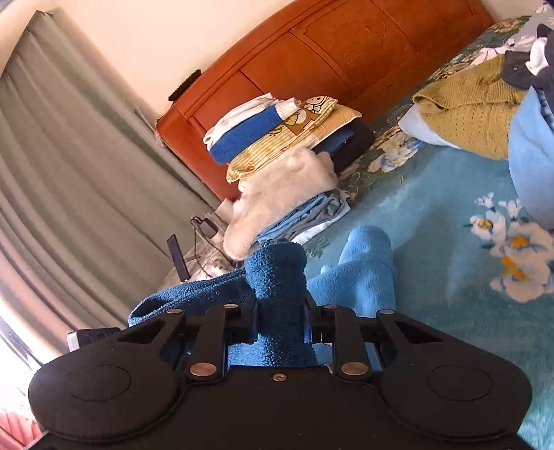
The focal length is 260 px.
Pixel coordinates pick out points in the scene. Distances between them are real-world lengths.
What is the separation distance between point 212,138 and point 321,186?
440 millimetres

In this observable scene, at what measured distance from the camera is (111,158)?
1061mm

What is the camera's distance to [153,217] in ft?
4.028

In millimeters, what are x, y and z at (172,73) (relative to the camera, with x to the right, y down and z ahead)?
(-510, -741, 968)

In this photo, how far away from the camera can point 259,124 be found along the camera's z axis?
0.710m

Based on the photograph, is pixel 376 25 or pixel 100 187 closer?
pixel 376 25

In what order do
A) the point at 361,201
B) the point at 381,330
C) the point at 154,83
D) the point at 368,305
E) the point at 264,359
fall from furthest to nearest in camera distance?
the point at 154,83
the point at 361,201
the point at 368,305
the point at 264,359
the point at 381,330

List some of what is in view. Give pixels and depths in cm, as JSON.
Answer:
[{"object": "grey curtain", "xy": [69, 166], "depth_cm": 104.3}, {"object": "orange headboard", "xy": [312, 62], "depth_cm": 83.0}]

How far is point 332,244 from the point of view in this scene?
0.513 metres

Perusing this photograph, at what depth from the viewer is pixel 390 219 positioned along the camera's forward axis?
0.431m

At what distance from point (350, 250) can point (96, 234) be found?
1.358 metres

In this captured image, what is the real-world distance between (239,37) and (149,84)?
48.4 centimetres

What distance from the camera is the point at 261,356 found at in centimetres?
10.8

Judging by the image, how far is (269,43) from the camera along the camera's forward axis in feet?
2.689

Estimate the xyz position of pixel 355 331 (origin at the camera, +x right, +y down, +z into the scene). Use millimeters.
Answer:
(24, 32, 76)

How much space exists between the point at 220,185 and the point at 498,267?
38.80 inches

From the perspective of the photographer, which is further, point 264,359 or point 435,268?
point 435,268

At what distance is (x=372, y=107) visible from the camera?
0.878 metres
